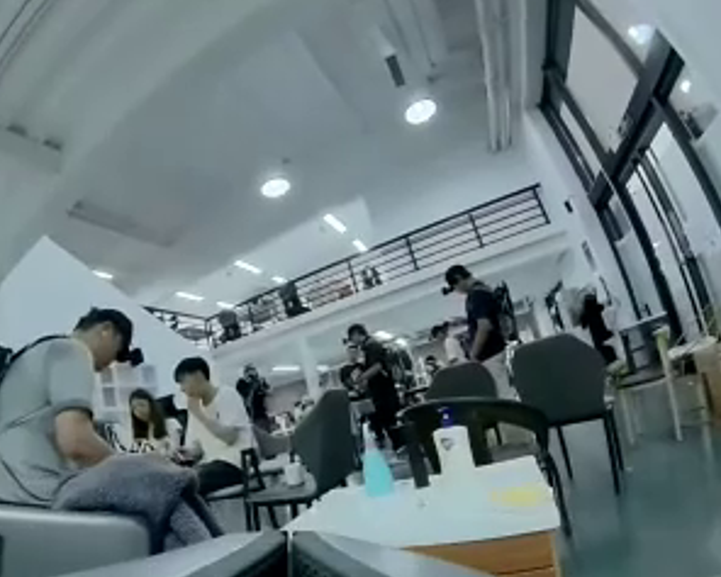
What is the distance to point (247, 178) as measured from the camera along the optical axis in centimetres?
614.9

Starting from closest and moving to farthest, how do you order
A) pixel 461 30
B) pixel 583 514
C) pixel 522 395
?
pixel 583 514 → pixel 522 395 → pixel 461 30

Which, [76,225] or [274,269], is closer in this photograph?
[76,225]

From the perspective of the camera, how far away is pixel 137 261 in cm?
591.2

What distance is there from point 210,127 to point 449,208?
410.9cm

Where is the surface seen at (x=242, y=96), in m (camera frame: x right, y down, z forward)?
(-1.510, -2.677, 4.720)

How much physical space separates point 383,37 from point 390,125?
1748mm

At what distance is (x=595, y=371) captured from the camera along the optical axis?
1546 millimetres

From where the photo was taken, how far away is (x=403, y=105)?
576.8cm

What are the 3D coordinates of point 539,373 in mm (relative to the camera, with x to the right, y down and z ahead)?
(859, 376, 1672)

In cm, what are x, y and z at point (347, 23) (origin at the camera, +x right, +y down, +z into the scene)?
(-6.3, -330.2, 424.7)

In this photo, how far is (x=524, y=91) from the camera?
17.440ft

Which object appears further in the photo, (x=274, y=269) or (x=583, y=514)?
(x=274, y=269)

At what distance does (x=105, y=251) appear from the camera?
17.314ft

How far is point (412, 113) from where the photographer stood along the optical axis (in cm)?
586.0

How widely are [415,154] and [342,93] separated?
178.0 centimetres

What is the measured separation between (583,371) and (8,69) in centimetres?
303.9

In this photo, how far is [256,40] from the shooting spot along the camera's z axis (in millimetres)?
1536

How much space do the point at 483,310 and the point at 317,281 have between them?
4400 millimetres

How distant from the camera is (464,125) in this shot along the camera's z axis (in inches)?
248.41

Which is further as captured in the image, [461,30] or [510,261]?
[510,261]

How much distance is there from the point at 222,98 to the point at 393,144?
2879mm

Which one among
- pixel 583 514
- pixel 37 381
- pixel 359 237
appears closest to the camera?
pixel 37 381
